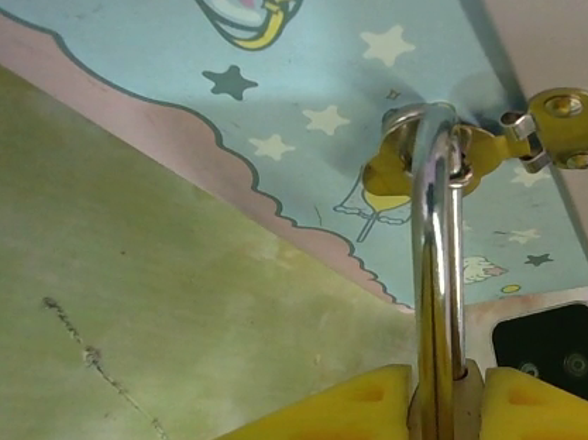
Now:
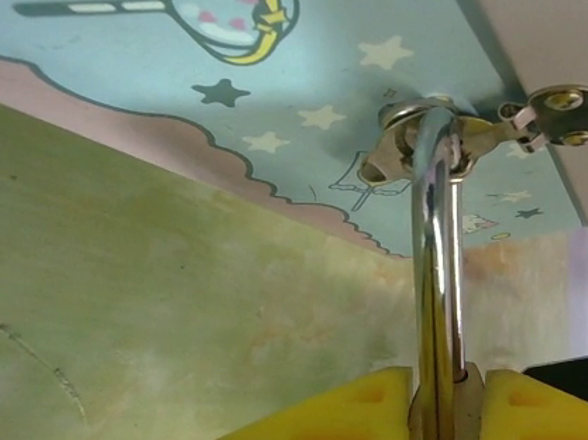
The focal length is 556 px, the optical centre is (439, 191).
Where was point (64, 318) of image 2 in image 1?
[160, 373]
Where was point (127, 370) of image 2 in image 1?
[209, 418]
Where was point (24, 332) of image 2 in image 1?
[130, 387]
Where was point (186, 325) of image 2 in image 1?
[256, 374]
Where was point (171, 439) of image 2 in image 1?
out of view
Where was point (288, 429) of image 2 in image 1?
on the gripper
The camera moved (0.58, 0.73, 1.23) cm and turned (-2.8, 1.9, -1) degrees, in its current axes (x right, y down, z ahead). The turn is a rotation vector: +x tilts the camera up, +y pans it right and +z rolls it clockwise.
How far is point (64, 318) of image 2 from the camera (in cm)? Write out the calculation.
Same point in image 1: (160, 373)
Lens distortion: too large to triangulate
Depth ≈ 9.2 cm
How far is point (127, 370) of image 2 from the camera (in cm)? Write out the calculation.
Same point in image 1: (209, 418)
Lens distortion: small
With the camera's turn undone = (209, 418) rotated by (2.8, -1.9, 1) degrees = (188, 386)
Shift in x = 188 − 127 = 61 px
Pixels from centre = 188 − 439 = -251 px
Depth = (focal length × move right − pixels from centre × move ahead) ÷ shift = (556 × 0.58 − (-251) × 1.23) ÷ 61 = (322.48 − (-308.73)) ÷ 61 = 631.21 ÷ 61 = 10.3 cm
